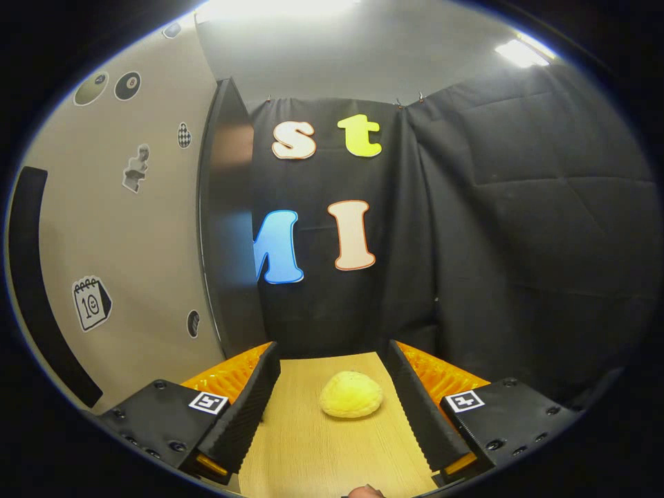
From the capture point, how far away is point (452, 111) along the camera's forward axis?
0.641 m

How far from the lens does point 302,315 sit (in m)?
0.779

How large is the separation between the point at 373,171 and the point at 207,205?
0.714m

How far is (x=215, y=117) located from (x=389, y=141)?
2.628ft

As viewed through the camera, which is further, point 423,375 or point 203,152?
point 203,152

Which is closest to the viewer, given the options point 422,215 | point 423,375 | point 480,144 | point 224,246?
point 423,375

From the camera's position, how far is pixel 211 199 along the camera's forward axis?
1.049 ft

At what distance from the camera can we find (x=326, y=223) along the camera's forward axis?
2.646ft

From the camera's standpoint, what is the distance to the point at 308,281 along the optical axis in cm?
78.6

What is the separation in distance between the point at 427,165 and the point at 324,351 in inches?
37.30

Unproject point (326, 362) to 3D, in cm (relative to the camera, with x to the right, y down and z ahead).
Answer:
(-2.0, 48.1, 73.1)

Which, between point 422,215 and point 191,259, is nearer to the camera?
point 191,259

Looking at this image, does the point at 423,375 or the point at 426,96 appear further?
the point at 426,96

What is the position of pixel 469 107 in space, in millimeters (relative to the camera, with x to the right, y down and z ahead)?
(542, -643, 574)

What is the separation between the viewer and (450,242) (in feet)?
2.324

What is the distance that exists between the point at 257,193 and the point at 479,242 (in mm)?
811

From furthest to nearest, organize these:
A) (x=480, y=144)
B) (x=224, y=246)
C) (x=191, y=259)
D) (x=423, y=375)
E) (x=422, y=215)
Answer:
(x=422, y=215), (x=480, y=144), (x=224, y=246), (x=191, y=259), (x=423, y=375)

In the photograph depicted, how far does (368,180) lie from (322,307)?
0.590 meters

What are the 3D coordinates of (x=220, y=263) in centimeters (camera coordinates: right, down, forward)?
(-20.0, 2.8, 35.9)

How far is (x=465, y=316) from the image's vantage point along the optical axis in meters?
0.642

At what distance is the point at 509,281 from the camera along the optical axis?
52.9cm

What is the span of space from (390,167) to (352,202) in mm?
261

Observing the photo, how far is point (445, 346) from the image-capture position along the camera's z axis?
0.694 meters
